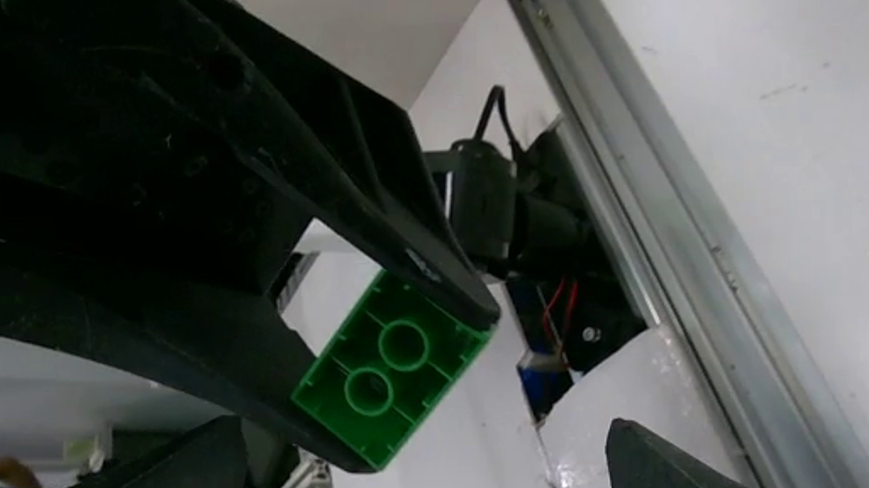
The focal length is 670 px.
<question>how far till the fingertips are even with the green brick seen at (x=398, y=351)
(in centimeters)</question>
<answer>2.5</answer>
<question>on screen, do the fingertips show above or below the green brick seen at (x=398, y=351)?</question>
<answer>below</answer>
